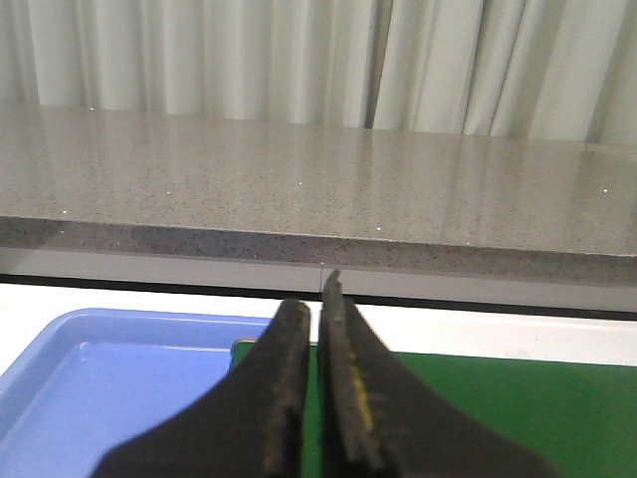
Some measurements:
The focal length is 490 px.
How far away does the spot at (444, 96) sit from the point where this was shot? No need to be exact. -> The distance from the camera to the spot at (444, 96) is 113 centimeters.
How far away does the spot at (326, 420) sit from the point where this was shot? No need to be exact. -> The distance from the camera to the spot at (326, 420) is 9 centimeters.
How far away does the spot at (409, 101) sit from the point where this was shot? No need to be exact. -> The distance from the camera to the spot at (409, 101) is 116 centimeters.
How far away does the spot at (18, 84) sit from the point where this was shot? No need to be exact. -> The distance from the camera to the spot at (18, 84) is 117 centimeters.
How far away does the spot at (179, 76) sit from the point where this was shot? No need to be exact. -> The distance from the camera to the spot at (179, 76) is 113 centimeters.
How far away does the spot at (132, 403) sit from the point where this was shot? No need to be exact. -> The distance from the camera to the spot at (132, 403) is 45 centimeters.
